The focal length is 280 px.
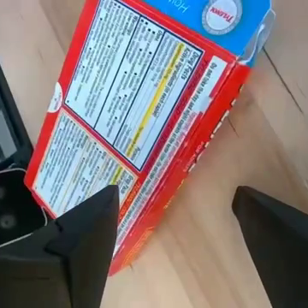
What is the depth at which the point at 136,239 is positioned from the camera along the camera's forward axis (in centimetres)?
13.6

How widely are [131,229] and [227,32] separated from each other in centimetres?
9.3

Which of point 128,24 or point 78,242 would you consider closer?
point 78,242

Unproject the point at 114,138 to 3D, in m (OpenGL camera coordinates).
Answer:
(-0.019, 0.007, -0.131)

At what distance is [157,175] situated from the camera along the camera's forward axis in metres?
0.121

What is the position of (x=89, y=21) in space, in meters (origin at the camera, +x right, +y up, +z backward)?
(-0.031, 0.063, -0.132)

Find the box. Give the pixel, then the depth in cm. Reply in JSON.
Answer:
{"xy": [135, 112], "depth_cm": 12.3}

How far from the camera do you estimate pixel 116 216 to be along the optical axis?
9.6 cm

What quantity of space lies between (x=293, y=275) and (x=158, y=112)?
0.075 metres

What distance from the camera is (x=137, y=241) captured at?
0.450 feet

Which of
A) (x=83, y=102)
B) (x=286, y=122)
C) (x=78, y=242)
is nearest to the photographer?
(x=78, y=242)

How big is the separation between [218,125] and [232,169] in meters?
0.019

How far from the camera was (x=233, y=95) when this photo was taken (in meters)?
0.103

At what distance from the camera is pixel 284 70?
0.312ft

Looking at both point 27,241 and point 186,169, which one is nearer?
point 27,241

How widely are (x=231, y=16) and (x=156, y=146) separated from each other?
5.6 cm

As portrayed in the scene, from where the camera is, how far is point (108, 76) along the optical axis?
0.129 metres

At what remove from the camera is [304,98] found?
0.093 metres
